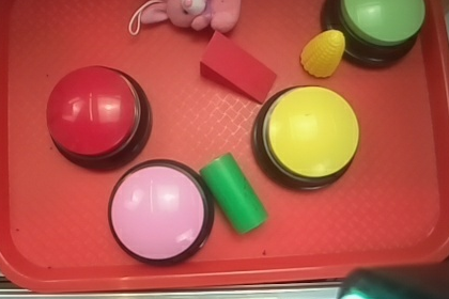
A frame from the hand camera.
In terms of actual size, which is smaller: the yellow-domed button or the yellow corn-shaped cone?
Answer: The yellow corn-shaped cone
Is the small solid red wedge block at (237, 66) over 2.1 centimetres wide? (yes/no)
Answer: Yes
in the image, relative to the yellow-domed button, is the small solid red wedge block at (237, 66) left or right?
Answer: Left
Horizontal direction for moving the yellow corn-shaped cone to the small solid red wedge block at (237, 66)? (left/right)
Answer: Left
